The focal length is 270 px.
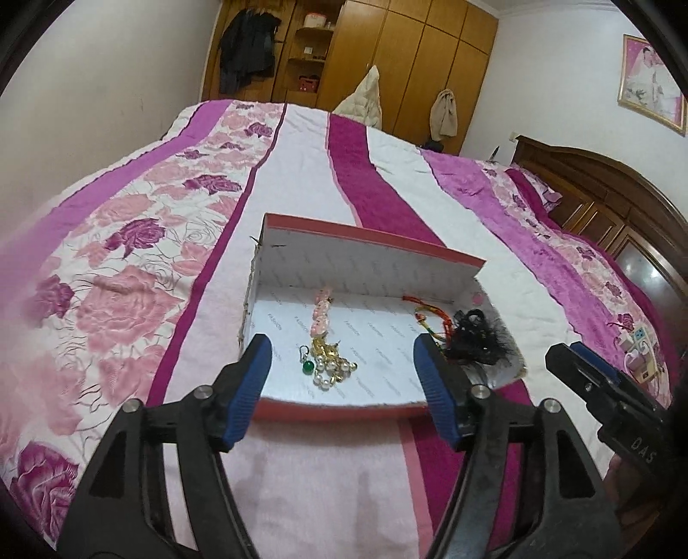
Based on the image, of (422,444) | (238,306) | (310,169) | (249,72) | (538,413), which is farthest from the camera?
(249,72)

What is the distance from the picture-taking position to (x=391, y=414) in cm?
17.4

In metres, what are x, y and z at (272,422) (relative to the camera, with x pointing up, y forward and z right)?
(-0.111, 0.171, -0.050)

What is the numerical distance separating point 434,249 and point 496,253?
378 mm

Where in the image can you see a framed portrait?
(652,82)

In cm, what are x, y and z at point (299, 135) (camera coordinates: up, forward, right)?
(53.5, 91.3, -15.4)

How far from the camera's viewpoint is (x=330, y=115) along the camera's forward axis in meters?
1.05

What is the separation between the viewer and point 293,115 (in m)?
0.98

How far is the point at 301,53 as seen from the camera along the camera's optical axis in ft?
6.79

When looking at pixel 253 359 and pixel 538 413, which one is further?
pixel 253 359

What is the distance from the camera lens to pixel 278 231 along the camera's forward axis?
0.25 meters

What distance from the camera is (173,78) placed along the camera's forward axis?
1.55 meters

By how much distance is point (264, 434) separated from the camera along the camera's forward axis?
0.16m

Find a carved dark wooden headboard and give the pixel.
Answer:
(602, 189)

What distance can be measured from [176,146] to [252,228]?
1.900 feet

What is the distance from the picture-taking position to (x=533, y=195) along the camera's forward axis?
3.914 feet

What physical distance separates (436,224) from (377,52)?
2267mm

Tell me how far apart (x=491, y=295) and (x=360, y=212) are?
289 millimetres

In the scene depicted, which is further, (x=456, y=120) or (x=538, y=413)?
(x=456, y=120)

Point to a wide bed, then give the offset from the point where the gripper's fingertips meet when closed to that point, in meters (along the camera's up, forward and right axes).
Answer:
(301, 181), offset (0.249, 0.448, -0.087)
